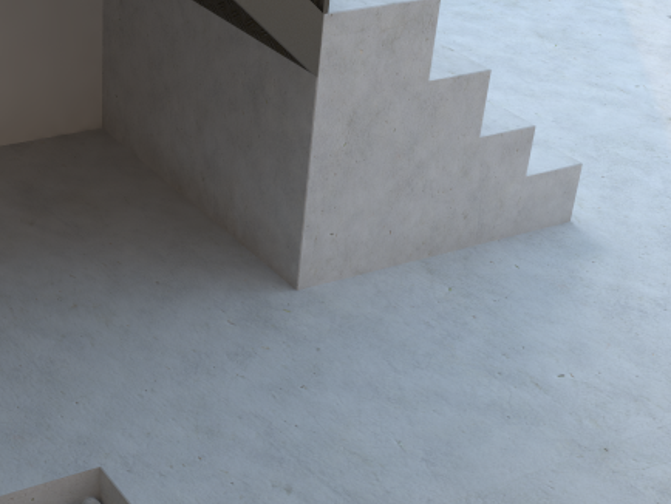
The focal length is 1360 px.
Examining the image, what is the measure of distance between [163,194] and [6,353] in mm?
950

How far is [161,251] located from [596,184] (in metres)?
1.41

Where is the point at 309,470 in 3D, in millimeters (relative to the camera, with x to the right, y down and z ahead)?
(-53, 461, 2863)

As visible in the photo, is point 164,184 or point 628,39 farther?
point 628,39

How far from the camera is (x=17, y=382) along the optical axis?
304cm

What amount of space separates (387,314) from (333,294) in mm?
158

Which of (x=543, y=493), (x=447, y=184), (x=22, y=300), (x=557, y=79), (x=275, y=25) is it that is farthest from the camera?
(x=557, y=79)

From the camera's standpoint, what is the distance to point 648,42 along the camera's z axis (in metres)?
5.48

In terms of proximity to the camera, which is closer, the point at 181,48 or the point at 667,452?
the point at 667,452

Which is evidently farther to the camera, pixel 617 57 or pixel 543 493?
pixel 617 57

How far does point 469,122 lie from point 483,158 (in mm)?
132

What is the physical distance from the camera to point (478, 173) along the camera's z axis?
12.2 ft

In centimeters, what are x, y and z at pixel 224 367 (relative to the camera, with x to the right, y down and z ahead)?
(-26, 27, 318)

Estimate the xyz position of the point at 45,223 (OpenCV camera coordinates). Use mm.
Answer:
(-800, -81, 3730)

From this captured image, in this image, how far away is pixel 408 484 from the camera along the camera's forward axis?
9.37ft

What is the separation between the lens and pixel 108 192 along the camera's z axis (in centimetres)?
393

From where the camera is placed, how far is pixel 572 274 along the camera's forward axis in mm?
3750

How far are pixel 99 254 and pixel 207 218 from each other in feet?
1.23

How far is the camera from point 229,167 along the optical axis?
3.70 m

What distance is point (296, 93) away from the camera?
335 cm

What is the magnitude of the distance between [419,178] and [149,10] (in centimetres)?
95

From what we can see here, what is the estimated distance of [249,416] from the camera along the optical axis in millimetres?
3015

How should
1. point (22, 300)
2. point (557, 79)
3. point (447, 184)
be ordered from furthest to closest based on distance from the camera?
point (557, 79)
point (447, 184)
point (22, 300)
